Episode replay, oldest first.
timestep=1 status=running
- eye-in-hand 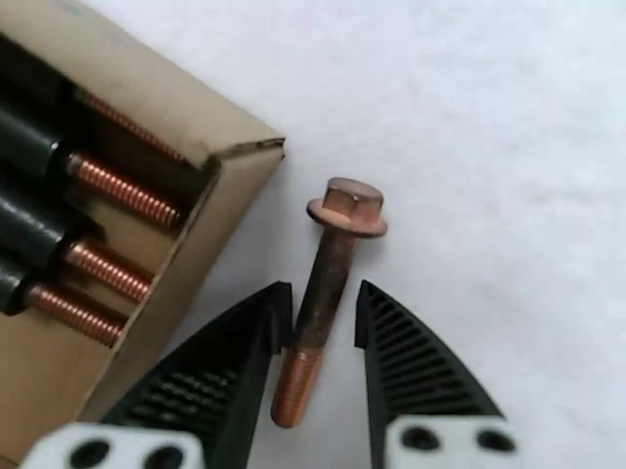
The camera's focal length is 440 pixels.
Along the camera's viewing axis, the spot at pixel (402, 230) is 135 mm out.
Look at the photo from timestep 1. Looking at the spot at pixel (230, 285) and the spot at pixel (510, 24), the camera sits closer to the spot at pixel (510, 24).
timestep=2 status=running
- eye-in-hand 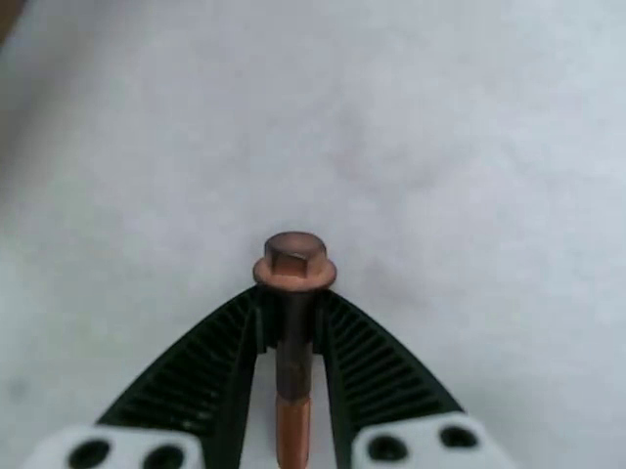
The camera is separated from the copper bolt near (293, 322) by 119 mm.
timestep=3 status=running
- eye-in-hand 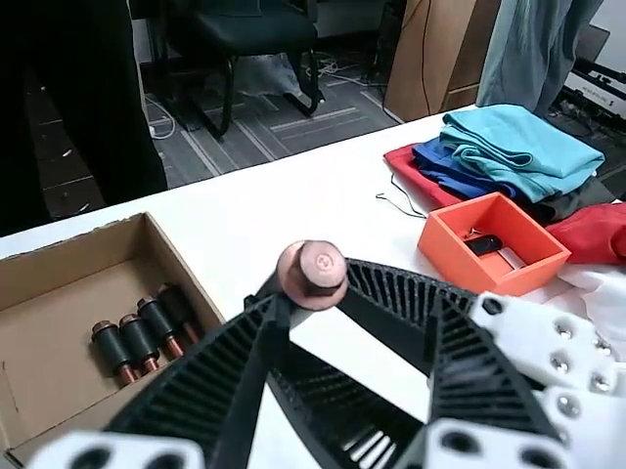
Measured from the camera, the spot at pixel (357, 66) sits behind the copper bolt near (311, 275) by 2555 mm.
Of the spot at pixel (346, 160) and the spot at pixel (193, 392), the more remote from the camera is the spot at pixel (346, 160).
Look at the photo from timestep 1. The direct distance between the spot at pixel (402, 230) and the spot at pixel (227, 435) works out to 78 mm.
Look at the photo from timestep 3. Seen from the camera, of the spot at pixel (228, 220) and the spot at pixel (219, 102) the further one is the spot at pixel (219, 102).
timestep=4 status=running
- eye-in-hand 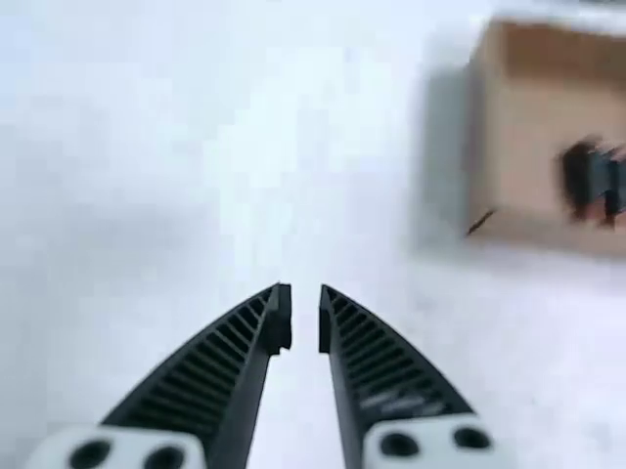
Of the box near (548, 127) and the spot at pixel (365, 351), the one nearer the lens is the spot at pixel (365, 351).
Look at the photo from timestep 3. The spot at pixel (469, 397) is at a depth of 87 mm.
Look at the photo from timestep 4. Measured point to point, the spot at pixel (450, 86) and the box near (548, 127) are 76 mm apart.
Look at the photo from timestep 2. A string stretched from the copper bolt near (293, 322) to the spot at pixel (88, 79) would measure 85 mm.
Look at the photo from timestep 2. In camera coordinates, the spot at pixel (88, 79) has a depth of 117 mm.
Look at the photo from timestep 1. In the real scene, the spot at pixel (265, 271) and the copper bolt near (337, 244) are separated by 30 mm, point to point.
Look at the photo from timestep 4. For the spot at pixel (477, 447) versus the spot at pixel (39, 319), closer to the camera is the spot at pixel (477, 447).
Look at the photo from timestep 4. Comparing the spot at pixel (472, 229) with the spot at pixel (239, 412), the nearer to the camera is the spot at pixel (239, 412).
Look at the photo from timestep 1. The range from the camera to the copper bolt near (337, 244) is 126 mm.
